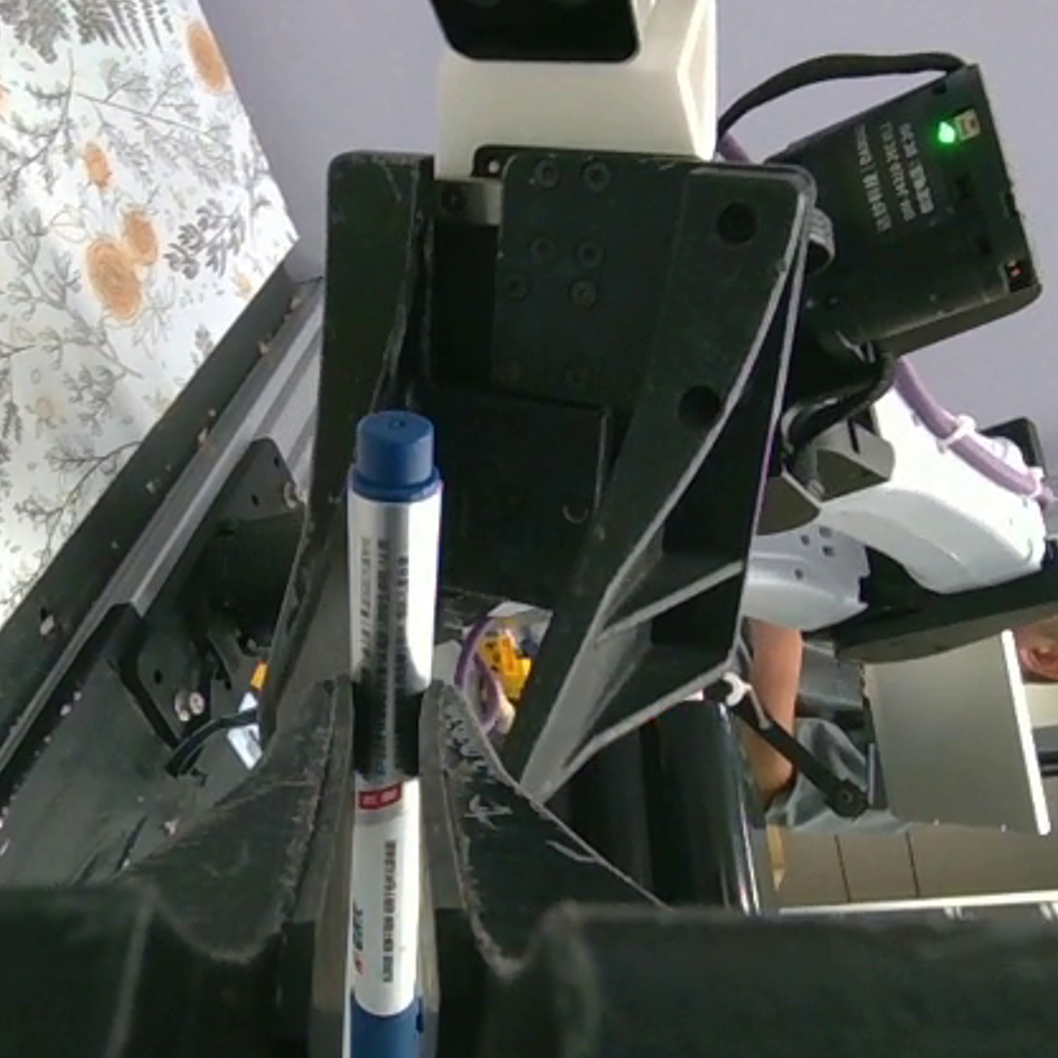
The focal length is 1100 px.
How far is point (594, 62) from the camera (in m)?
0.212
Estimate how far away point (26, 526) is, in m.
0.422
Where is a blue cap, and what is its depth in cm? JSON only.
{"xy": [397, 442], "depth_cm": 12.2}
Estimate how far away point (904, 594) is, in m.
0.522
